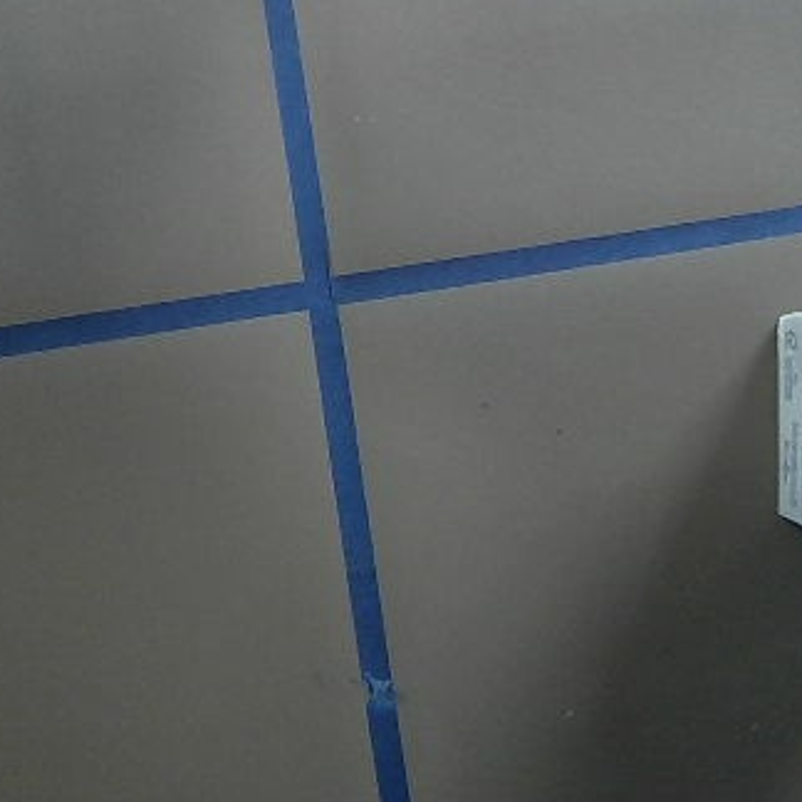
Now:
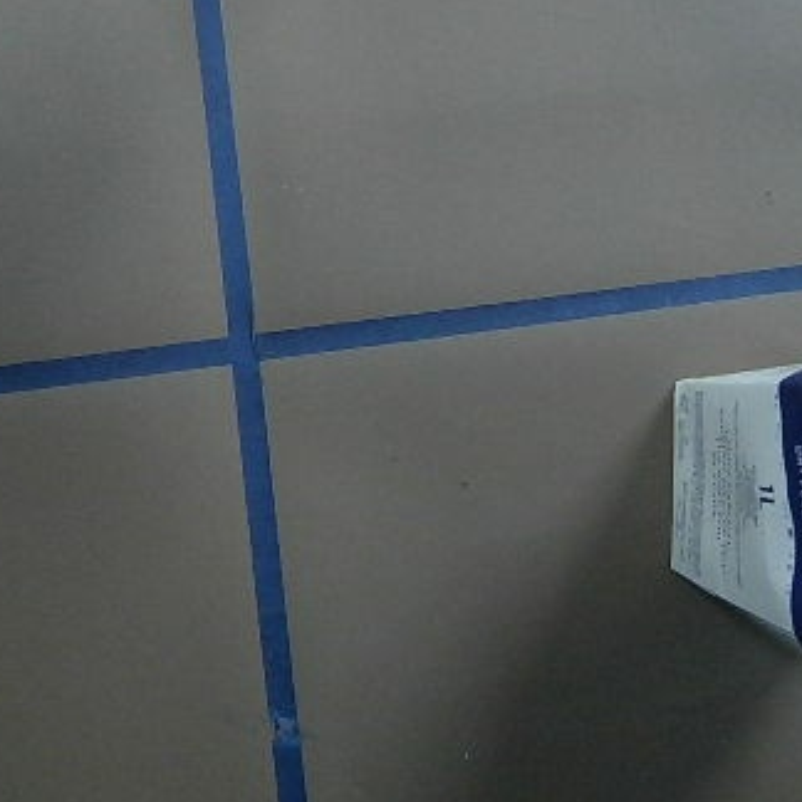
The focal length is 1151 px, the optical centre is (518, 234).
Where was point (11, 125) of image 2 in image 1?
[61, 57]
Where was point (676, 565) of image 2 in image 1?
[786, 511]
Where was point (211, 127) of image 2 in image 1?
[276, 55]
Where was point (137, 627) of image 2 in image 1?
[220, 589]
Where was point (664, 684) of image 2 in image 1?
[774, 634]
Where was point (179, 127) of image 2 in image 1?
[241, 56]
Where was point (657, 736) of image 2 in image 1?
[767, 688]
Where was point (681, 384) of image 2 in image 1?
[787, 319]
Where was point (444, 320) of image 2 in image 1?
[531, 257]
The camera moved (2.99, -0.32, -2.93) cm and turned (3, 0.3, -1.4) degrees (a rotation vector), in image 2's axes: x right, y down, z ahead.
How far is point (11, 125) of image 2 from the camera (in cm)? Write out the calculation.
Match in image 1: (61, 57)
Lens distortion: small
Corrected for the turn = (61, 57) rotated by (-3, -0.3, 1.4) degrees = (61, 107)
Disparity in x = 61 − 11 = 50 px
Pixels from centre = 61 − 518 = -457 px
Depth = (focal length × move right − pixels from centre × move ahead) ÷ disparity = (1151 × 2.99 − (-457) × (-2.93)) ÷ 50 = (3441.49 − 1339.01) ÷ 50 = 2102.48 ÷ 50 = 42.0 cm
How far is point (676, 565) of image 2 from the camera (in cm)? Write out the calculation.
Match in image 1: (786, 511)
Lens distortion: small
Corrected for the turn = (786, 511) rotated by (-3, -0.3, 1.4) degrees = (776, 582)
Disparity in x = 776 − 676 = 100 px
Pixels from centre = 776 − 518 = 258 px
Depth = (focal length × move right − pixels from centre × move ahead) ÷ disparity = (1151 × 2.99 − 258 × (-2.93)) ÷ 100 = (3441.49 − (-755.94)) ÷ 100 = 4197.43 ÷ 100 = 42.0 cm
